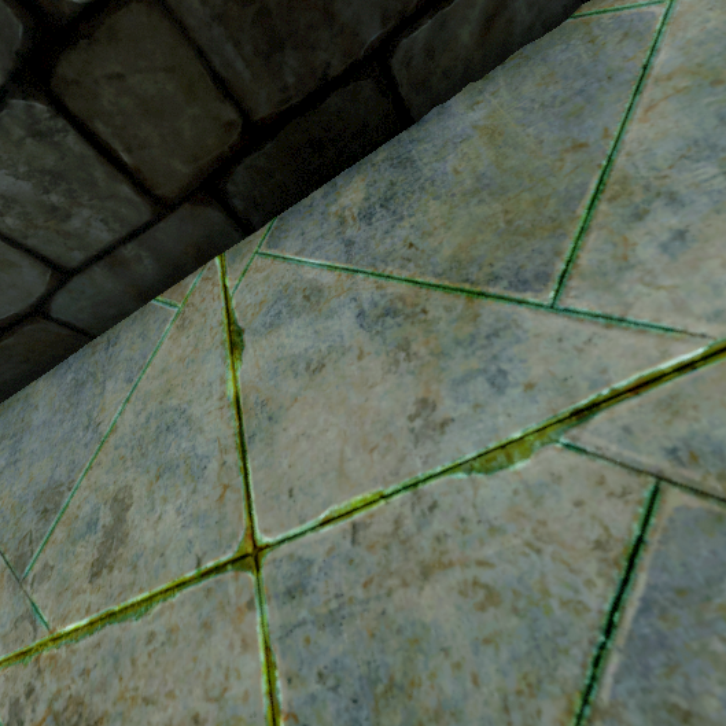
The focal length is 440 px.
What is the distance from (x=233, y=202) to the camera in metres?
1.01

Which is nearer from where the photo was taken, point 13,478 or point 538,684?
point 538,684

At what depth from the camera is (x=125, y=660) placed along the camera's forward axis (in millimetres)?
763

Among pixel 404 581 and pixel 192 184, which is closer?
pixel 404 581

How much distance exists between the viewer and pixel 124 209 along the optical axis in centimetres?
93

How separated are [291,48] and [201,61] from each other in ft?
0.55

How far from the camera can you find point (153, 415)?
3.22 feet

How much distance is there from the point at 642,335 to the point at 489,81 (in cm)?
65

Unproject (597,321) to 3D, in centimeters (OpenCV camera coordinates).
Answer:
(34, -6, 66)

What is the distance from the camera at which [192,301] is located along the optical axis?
108cm

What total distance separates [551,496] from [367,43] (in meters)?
0.85

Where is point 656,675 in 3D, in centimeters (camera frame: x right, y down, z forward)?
(31, 33, 49)

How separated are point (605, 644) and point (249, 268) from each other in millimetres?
930

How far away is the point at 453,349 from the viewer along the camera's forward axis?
2.41 ft

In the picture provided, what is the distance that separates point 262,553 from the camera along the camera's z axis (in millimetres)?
733

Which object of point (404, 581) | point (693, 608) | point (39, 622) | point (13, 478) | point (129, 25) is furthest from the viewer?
point (13, 478)

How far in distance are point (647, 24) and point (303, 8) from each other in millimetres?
627

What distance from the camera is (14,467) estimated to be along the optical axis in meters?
1.13

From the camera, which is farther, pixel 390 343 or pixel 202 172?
pixel 202 172

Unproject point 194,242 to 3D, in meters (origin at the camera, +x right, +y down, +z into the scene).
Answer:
(-0.42, -0.30, 1.05)

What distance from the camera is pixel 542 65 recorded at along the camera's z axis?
35.2 inches

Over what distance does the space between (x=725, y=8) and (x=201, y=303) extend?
1.15 m

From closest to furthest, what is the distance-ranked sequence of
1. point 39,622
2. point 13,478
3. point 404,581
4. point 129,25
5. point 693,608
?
point 693,608, point 404,581, point 129,25, point 39,622, point 13,478
